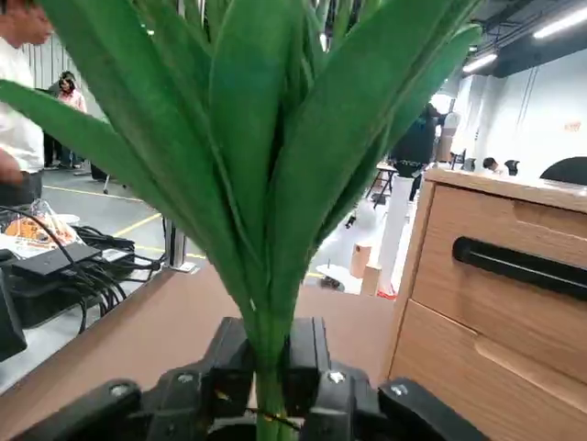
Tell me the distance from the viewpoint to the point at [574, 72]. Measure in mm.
5691 millimetres.
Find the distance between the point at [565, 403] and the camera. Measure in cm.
The depth is 33.0 centimetres.
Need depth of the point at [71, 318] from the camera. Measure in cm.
61.0 centimetres.
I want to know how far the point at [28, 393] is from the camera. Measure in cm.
43.3 centimetres.
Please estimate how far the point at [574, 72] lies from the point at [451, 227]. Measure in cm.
Around 725.7 centimetres.
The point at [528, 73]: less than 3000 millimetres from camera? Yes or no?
No
